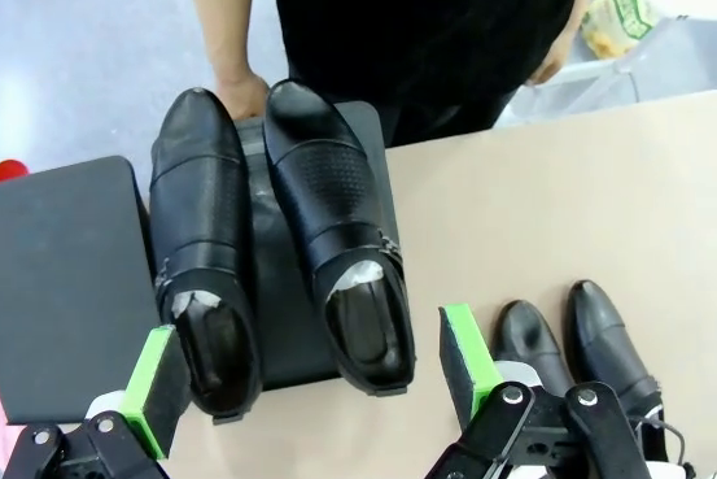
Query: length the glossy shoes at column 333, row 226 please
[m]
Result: Roughly 0.264 m.
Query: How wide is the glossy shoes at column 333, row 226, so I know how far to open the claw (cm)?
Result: Roughly 6.9 cm.
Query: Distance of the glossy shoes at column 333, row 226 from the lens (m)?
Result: Roughly 0.344 m.
